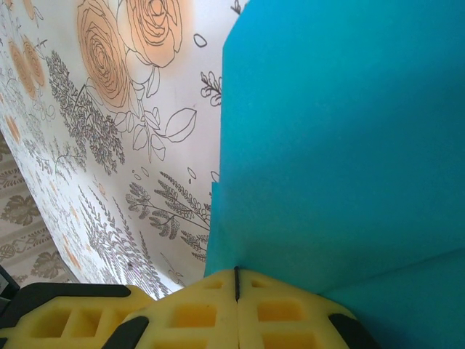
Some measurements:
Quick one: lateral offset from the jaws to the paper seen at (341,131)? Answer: 17 mm to the right.
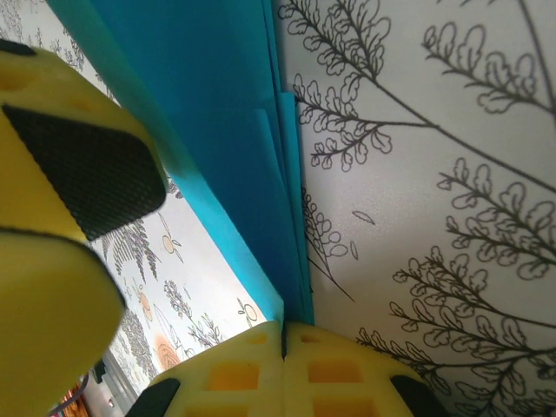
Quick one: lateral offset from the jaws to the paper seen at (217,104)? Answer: 14 mm to the left.
